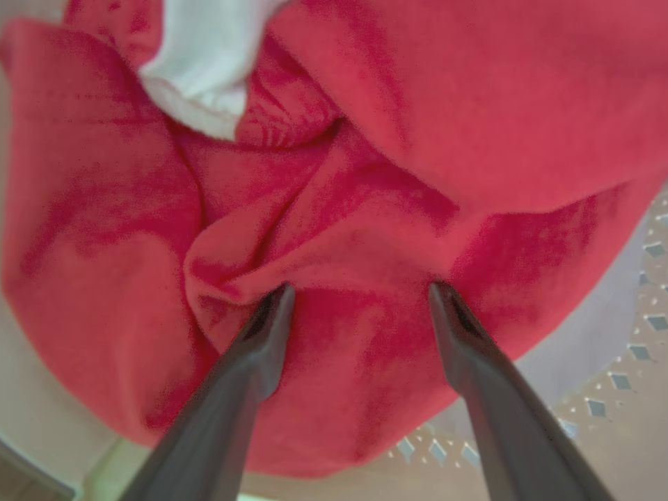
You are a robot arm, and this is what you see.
Q1. Now find how far the point at (590, 321) is from the point at (593, 382). In cm, please.
A1. About 2.5 centimeters apart.

Q2. Can you see whether the point at (545, 357) or the point at (616, 460) is farther from the camera?
A2. The more distant is the point at (545, 357).

Q3. Straight-line distance, the point at (616, 460) to the point at (559, 449), in cm?
A3. Straight line: 9.2 centimeters.

Q4. If you measured straight from the point at (613, 310) to the point at (545, 357) with a ruler, what would you get, in cm?
A4. Approximately 3.3 centimeters.

